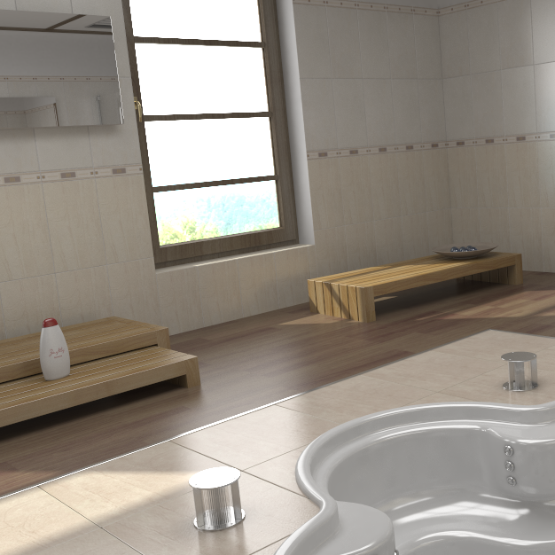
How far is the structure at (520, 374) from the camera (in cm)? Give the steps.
Opposite edges: (519, 351), (520, 391)
Real size ≈ 16.8 cm
Size in the image = √((520 - 519)² + (391 - 351)²) = 40 px
Focal length ≈ 790 px
Depth = focal length · real size / size in the image = 790 · 16.8 / 40 = 331.8 cm
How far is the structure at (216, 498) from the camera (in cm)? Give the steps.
Opposite edges: (216, 466), (216, 530)
Real size ≈ 18.6 cm
Size in the image = 530 - 466 = 64 px
Depth = focal length · real size / size in the image = 790 · 18.6 / 64 = 229.6 cm
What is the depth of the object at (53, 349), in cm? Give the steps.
Opposite edges: (48, 318), (57, 379)
Real size ≈ 27.6 cm
Size in the image = √((57 - 48)² + (379 - 318)²) = 62 px
Depth = focal length · real size / size in the image = 790 · 27.6 / 62 = 351.7 cm
